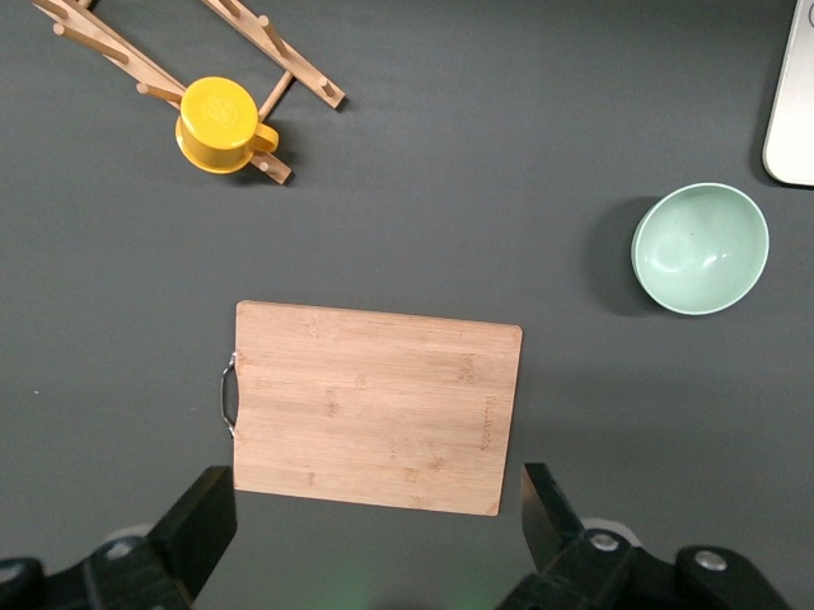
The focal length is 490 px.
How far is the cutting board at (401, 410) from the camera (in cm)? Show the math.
Actual span ≈ 32.4 cm
Opposite edges: (240, 395), (511, 421)
Span in the image = sqrt((511 - 240)^2 + (421 - 395)^2) = 272 px
Depth = focal length * actual span / span in the image = 490 * 32.4 / 272 = 58.4 cm
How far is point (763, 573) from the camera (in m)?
0.616
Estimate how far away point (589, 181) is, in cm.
54.5
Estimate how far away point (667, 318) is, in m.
0.567
